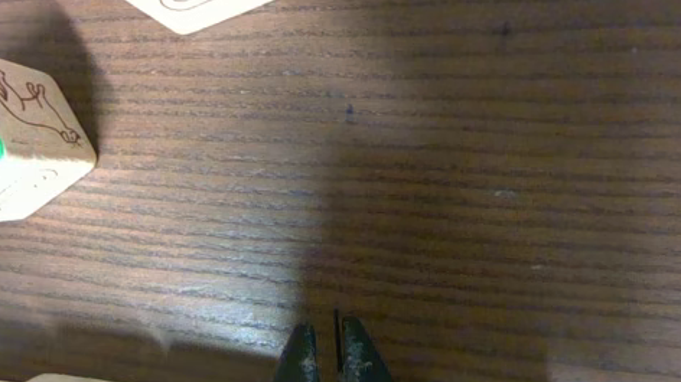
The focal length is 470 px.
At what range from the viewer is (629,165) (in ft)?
0.333

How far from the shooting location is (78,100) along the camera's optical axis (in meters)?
0.118

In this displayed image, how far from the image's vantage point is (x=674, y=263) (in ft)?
0.330

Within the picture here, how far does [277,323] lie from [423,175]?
49 mm

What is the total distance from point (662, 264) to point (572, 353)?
0.087 ft

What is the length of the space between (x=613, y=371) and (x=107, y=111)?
13.3 cm

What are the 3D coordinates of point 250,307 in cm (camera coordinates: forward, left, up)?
(11.3, 2.2, -2.8)

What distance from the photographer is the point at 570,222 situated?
4.06 inches

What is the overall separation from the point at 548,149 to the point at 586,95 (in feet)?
0.045

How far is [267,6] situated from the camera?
111 mm

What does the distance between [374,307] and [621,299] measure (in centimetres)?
5.3

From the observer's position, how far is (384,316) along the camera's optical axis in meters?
0.109

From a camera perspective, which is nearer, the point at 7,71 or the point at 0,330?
the point at 7,71

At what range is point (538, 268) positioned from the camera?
0.342ft

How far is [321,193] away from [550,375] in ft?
0.212

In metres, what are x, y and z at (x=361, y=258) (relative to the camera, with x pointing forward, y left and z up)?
(0.109, -0.005, -0.016)

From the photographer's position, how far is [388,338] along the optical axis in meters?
0.109

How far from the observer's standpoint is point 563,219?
103 mm

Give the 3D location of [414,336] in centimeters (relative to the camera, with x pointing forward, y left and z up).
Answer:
(10.8, -1.7, -3.3)

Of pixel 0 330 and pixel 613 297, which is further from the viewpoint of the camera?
pixel 0 330
